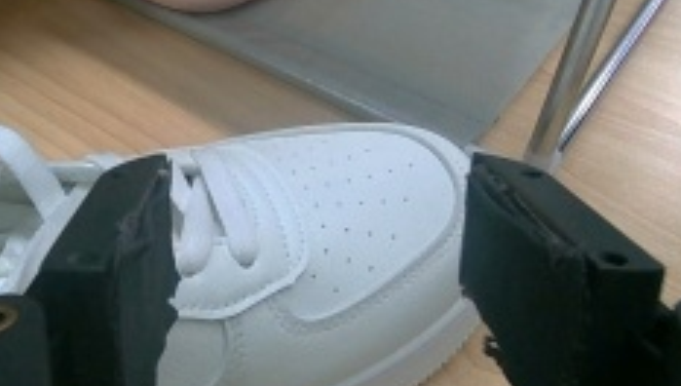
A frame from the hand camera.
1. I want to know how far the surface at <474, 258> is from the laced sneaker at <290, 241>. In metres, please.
0.079 m
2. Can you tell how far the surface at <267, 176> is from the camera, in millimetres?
191 mm
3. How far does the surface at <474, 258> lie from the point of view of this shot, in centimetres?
10.4 cm
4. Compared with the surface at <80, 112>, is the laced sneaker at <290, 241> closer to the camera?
yes
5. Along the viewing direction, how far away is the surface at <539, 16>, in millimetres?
361 mm
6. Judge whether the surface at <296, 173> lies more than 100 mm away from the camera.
yes
